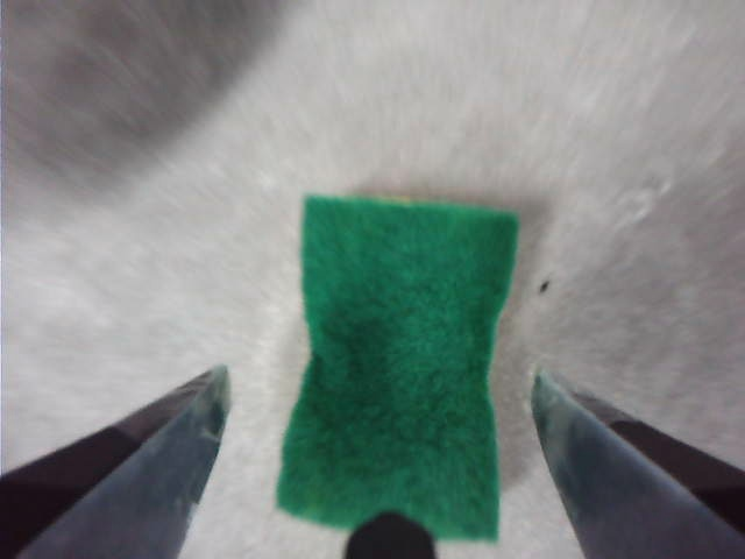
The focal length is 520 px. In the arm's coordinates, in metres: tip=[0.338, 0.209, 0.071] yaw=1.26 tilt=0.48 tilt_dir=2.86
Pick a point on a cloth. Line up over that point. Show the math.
Cloth: pixel (402, 390)
Where the gripper would land: (382, 371)
Error right in the image ≈ 0.007 m
Error up in the image ≈ -0.005 m
Image right, in the arm's axes = (cos(yaw), sin(yaw)) = (cos(1.26), sin(1.26)) = (0.306, 0.952)
Image up, in the arm's axes = (-sin(yaw), cos(yaw)) = (-0.952, 0.306)
Move = error right · image right + error up · image up = 0.007 · (0.306, 0.952) + (-0.005) · (-0.952, 0.306) = (0.007, 0.005) m
Target = tip + move = (0.338, 0.209) + (0.007, 0.005) = (0.345, 0.214) m
Distance to move = √(0.007² + 0.005²) = 0.009 m
Already lined up (within 0.02 m)? 0.009 < 0.02, so yes
